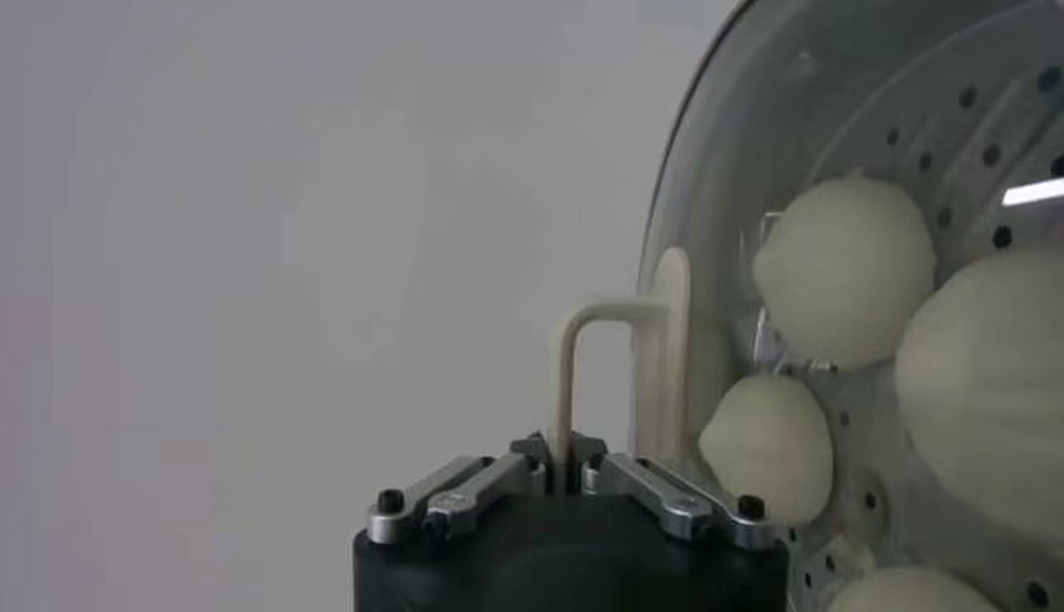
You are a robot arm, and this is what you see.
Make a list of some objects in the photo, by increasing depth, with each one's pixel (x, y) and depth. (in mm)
- white steamed bun: [980, 366]; 138 mm
- white steamed bun: [842, 273]; 206 mm
- white steamed bun: [767, 438]; 261 mm

